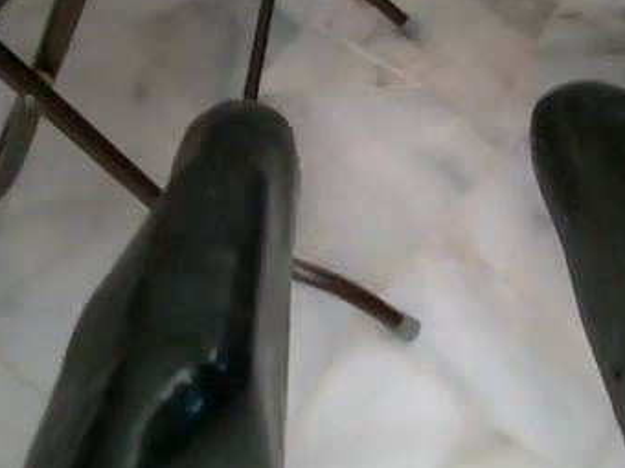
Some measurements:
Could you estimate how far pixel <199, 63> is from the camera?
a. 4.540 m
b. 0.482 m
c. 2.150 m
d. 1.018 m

d

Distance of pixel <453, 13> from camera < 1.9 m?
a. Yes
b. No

a

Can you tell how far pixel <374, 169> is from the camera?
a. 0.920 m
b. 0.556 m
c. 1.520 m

a

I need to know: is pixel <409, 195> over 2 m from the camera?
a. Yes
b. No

b

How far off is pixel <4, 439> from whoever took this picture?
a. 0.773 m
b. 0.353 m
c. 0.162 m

a

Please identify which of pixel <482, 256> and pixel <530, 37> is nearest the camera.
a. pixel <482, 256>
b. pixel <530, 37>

a

